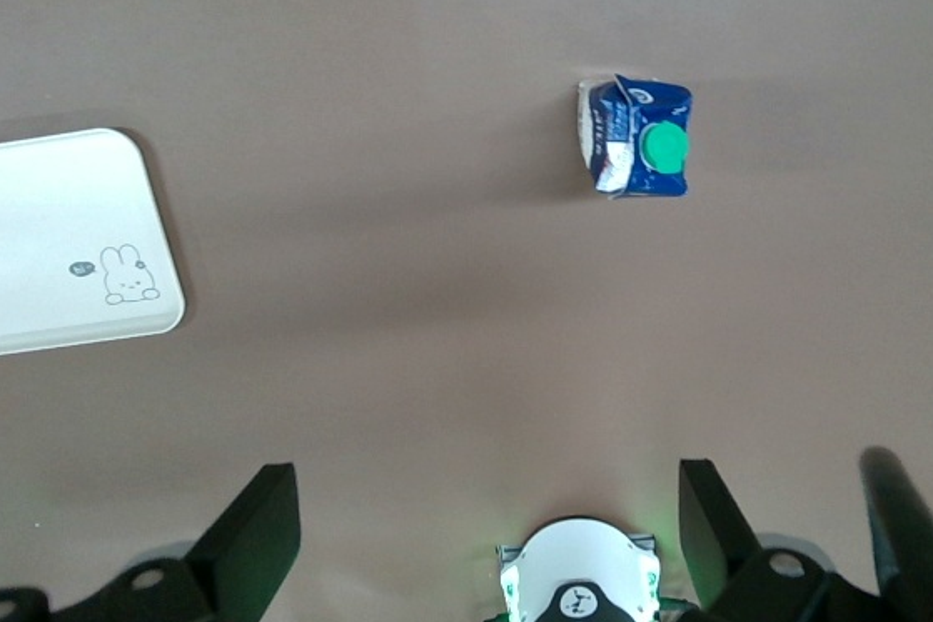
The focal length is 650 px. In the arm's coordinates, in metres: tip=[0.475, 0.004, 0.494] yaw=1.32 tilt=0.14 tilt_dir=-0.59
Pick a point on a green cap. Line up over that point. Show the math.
Green cap: at (666, 145)
Spot straight below the gripper: (539, 172)
Gap right in the picture ~ 0.092 m
Gap up in the picture ~ 0.048 m
Picture right, in the arm's axes = (cos(yaw), sin(yaw)) = (cos(1.32), sin(1.32)) = (0.248, 0.969)
Picture up, in the arm's axes = (-sin(yaw), cos(yaw)) = (-0.969, 0.248)
Move = gap right * picture right + gap up * picture up = 0.092 * (0.248, 0.969) + 0.048 * (-0.969, 0.248) = (-0.024, 0.101) m
Goal = tip + move = (0.475, 0.004) + (-0.024, 0.101) = (0.451, 0.105) m
Length of the move = sqrt((-0.024)**2 + 0.101**2) = 0.104 m
Already lined up (within 0.02 m)? 0.104 >= 0.02, so no
